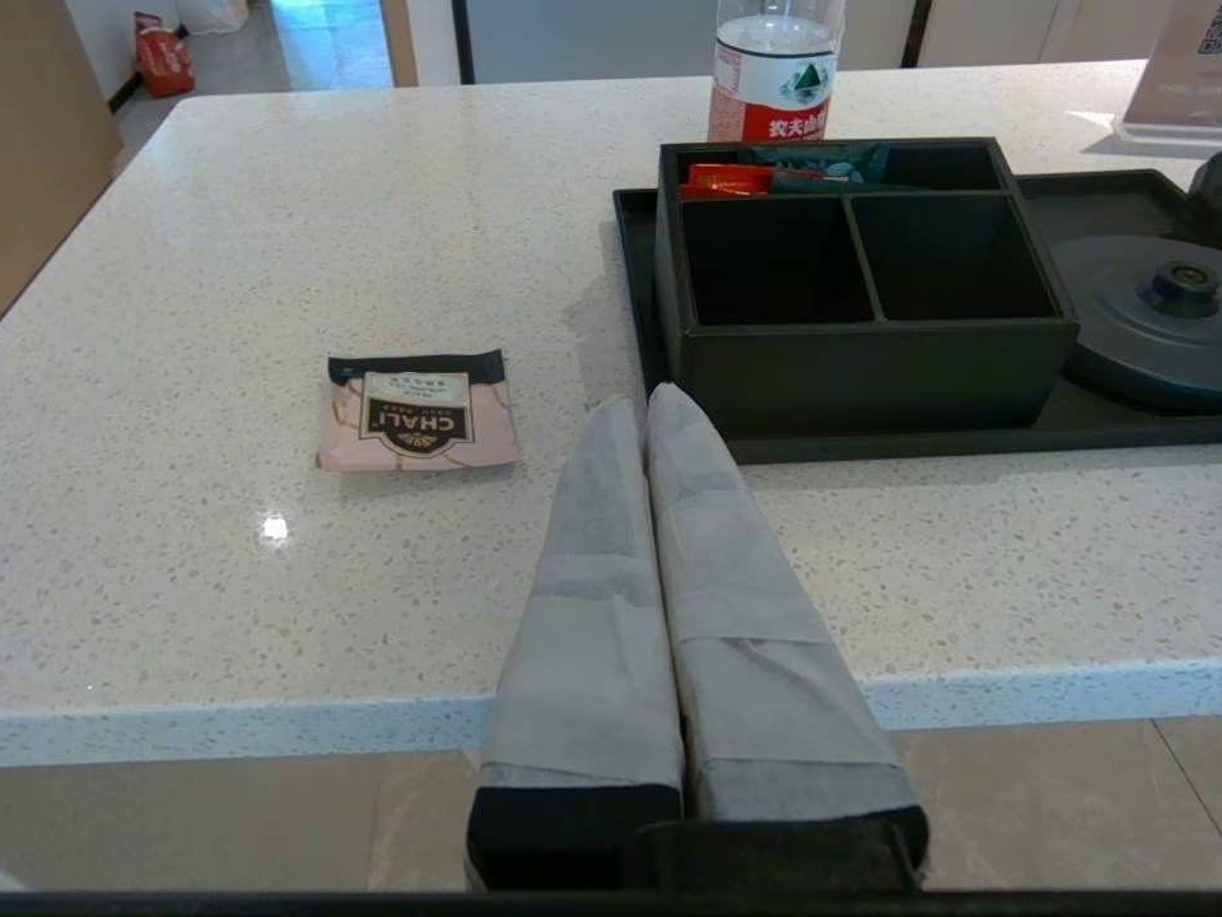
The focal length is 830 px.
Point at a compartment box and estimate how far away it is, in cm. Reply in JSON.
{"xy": [866, 313], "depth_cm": 34.9}
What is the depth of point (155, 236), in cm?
54.3
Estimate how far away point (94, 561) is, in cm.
34.6
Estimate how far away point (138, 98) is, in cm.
327.4
